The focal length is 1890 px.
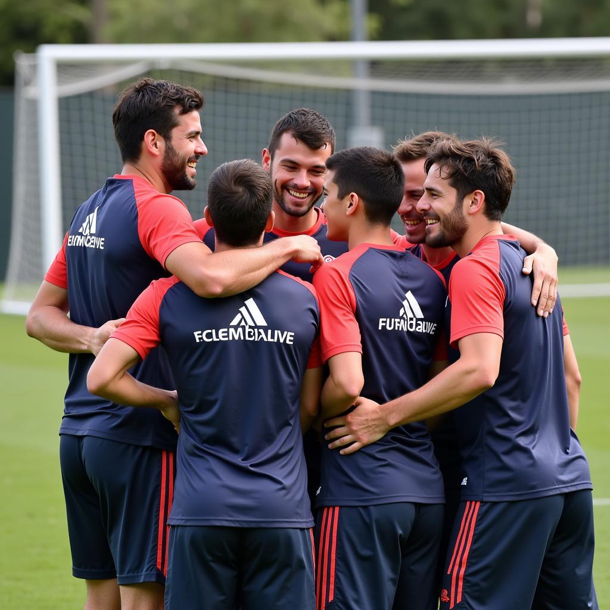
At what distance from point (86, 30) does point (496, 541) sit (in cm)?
6436

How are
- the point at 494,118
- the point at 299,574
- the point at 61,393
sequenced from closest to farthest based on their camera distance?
the point at 299,574
the point at 61,393
the point at 494,118

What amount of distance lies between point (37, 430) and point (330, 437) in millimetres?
11873

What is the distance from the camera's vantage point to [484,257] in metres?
7.32

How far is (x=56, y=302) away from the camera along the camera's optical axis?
338 inches

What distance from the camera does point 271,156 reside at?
30.0 feet

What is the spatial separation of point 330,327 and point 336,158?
0.98m

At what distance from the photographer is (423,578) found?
24.5 ft

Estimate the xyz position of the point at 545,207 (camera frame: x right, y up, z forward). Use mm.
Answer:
(5892, 2382, 46125)

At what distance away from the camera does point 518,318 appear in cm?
736

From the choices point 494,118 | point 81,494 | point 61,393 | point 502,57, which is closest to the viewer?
point 81,494

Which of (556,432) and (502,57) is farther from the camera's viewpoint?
(502,57)

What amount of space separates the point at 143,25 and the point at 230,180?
54087 mm

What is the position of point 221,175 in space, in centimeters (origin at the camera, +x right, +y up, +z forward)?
(-31, 48, 704)

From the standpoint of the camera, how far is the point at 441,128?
152 feet

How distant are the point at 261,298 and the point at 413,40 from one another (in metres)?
66.7

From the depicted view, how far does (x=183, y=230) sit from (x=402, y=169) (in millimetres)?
1139

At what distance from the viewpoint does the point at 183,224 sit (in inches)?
291

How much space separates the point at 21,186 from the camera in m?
34.9

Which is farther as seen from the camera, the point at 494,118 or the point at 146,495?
the point at 494,118

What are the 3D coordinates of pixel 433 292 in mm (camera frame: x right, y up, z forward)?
(516, 49, 7578)

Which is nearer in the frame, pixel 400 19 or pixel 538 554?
pixel 538 554

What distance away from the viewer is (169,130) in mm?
7922
